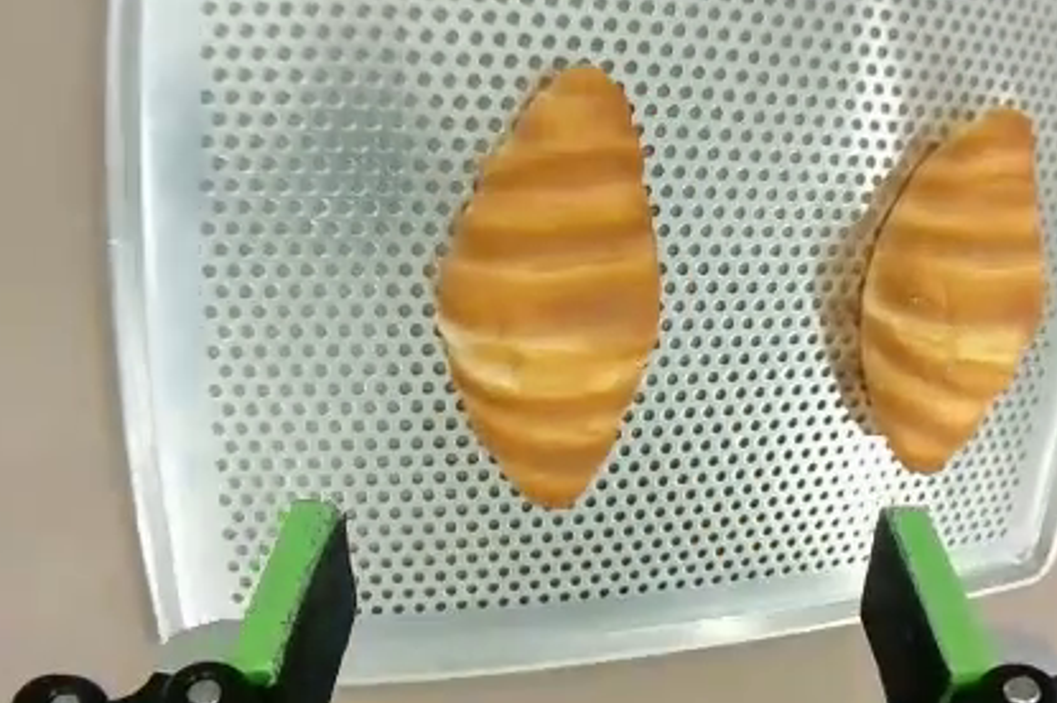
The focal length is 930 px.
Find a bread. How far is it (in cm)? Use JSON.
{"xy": [546, 284], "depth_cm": 27.0}
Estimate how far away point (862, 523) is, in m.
0.381
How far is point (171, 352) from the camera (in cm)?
28.6
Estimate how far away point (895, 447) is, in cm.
34.7
